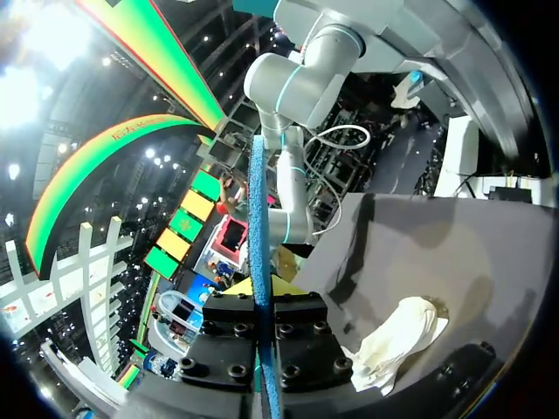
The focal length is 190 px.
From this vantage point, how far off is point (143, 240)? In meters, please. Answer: It's about 6.12 meters away.
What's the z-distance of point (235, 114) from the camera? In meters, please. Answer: Maybe 2.19 meters.
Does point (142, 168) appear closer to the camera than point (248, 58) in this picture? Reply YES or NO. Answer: YES.
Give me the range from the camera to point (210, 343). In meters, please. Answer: Roughly 0.06 meters.
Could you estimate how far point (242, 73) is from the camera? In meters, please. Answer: I'd say 5.94 meters.
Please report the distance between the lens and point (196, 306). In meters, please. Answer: Roughly 5.44 meters from the viewpoint.
